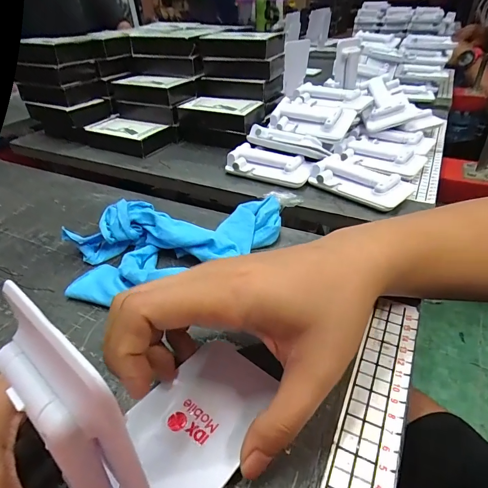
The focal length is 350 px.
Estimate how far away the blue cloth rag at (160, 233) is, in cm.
33.0
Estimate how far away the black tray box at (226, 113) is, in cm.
54.0
